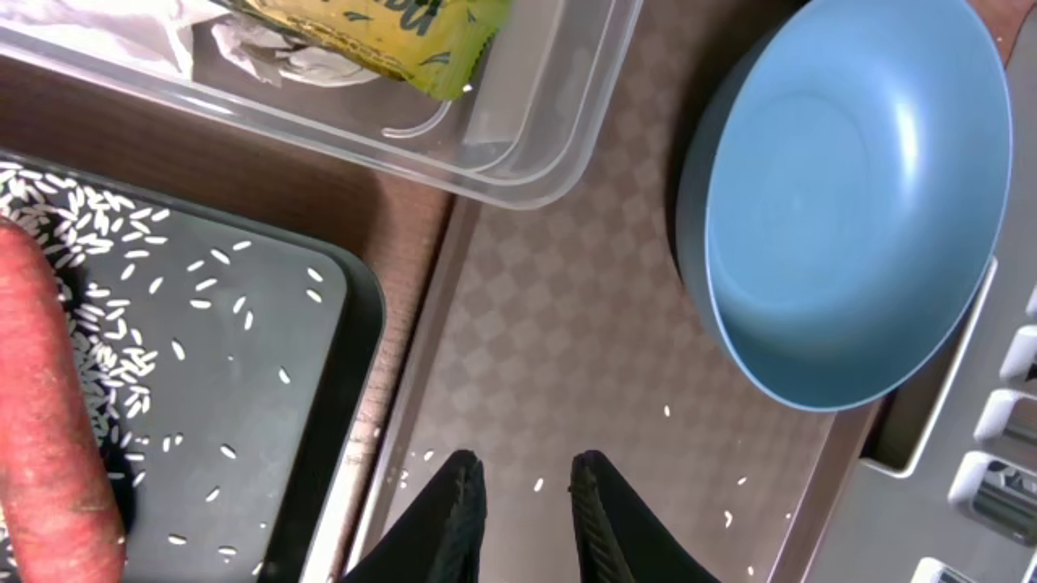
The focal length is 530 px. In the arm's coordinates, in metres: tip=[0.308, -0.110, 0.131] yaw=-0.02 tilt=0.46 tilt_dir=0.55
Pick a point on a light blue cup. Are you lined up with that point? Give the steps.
Light blue cup: at (848, 169)
Spot straight below the gripper: (391, 307)
Error right in the picture ≈ 0.253 m
Error up in the picture ≈ 0.061 m
Picture right, in the arm's axes = (cos(yaw), sin(yaw)) = (cos(-0.02), sin(-0.02)) = (1.000, -0.020)
Picture up, in the arm's axes = (-sin(yaw), cos(yaw)) = (0.020, 1.000)
Move = error right · picture right + error up · picture up = 0.253 · (1.000, -0.020) + 0.061 · (0.020, 1.000) = (0.254, 0.056) m
New position = tip + move = (0.308, -0.110) + (0.254, 0.056) = (0.562, -0.054) m
Distance to move = √(0.254² + 0.056²) = 0.260 m
Lined up (within 0.02 m)? 0.260 ≥ 0.02, so no
